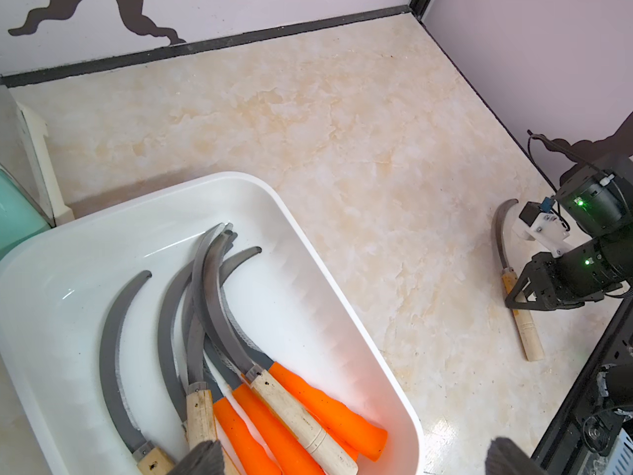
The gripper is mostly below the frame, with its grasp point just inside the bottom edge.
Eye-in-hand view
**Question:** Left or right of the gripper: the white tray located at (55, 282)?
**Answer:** Left.

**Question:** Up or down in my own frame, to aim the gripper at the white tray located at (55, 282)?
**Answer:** Down.

